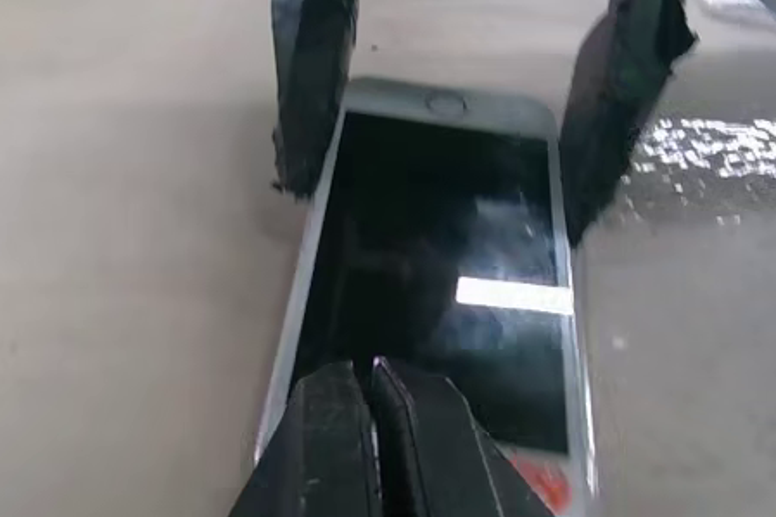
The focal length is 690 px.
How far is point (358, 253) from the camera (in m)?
0.14
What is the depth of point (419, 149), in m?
0.16
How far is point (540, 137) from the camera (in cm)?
16.4
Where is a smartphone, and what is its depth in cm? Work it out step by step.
Pixel: (436, 263)
Opposite edges: (294, 277), (580, 343)
Size in pixels = sqrt((580 - 294)^2 + (343 - 277)^2) = 294 px
Actual size ≈ 5.6 cm
Distance = focal length * actual size / size in pixels = 690 * 5.6 / 294 = 13.1 cm
